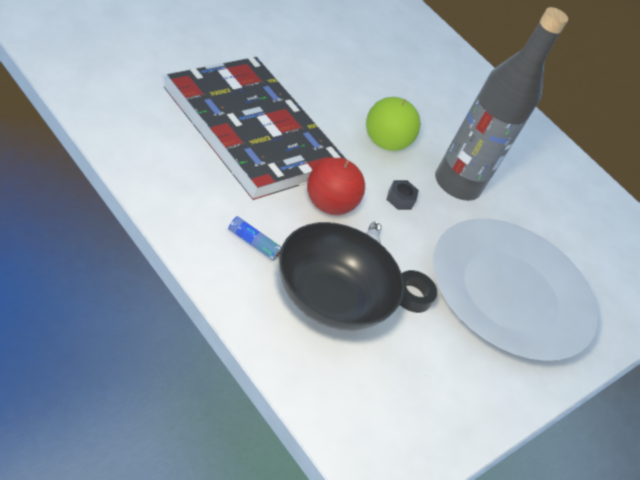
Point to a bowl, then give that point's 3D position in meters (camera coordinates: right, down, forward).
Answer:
(340, 276), at (0.026, 0.046, 1.155)

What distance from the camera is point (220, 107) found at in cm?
126.9

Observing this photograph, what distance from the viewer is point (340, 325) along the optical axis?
1052mm

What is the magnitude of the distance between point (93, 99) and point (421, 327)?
1.740ft

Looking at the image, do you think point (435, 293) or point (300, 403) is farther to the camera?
point (435, 293)

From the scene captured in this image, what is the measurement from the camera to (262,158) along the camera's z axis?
1226 mm

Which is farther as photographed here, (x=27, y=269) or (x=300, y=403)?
(x=27, y=269)

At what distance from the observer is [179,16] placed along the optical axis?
1.421m

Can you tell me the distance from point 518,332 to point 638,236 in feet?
1.138

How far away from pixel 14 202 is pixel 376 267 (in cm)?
140.6

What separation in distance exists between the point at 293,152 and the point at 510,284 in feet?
1.127

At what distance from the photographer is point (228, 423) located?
2056mm

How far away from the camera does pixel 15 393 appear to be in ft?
6.378

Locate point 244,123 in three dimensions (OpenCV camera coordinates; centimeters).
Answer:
(-10.3, -16.0, 126.2)

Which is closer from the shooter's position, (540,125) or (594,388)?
(594,388)

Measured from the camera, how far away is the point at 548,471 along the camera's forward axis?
224.6cm

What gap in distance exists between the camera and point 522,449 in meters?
2.266

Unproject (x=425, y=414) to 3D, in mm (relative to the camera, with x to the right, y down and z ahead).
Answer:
(121, 200, 1058)
